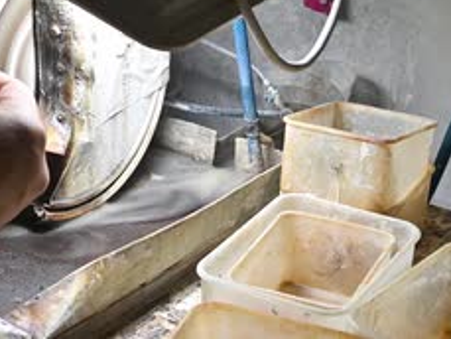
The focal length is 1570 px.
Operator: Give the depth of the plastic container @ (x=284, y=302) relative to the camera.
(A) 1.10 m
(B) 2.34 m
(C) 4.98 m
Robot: A
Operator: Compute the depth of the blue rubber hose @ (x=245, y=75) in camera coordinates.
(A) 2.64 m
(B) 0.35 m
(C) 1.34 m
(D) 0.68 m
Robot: C
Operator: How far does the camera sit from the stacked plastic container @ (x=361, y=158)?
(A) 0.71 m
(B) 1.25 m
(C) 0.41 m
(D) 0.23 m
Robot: B
